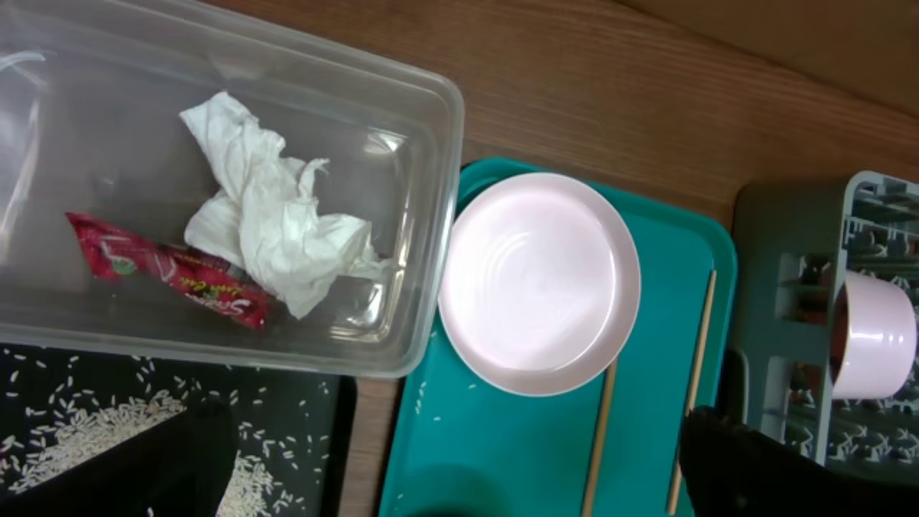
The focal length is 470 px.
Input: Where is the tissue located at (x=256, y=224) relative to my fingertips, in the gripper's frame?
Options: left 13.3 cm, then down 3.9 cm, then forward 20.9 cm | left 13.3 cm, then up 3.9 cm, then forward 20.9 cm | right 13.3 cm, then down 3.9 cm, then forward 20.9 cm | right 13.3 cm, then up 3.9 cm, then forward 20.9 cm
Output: left 13.3 cm, then down 3.9 cm, then forward 20.9 cm
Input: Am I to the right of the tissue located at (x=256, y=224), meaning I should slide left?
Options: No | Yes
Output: Yes
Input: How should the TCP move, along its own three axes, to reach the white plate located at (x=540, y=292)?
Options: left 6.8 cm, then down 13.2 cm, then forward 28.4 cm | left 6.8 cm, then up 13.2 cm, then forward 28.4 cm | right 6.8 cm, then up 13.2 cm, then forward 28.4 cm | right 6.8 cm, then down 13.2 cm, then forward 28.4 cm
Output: right 6.8 cm, then down 13.2 cm, then forward 28.4 cm
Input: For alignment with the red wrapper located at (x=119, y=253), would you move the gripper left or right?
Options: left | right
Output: left
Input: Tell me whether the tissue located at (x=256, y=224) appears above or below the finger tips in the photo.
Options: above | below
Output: above
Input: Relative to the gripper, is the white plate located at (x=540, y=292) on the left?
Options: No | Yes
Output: No
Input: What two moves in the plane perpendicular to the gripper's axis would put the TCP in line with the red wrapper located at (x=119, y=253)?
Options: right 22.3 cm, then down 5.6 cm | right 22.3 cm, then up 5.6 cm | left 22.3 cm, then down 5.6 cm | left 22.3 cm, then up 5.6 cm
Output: left 22.3 cm, then down 5.6 cm
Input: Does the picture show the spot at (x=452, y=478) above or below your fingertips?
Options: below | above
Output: below
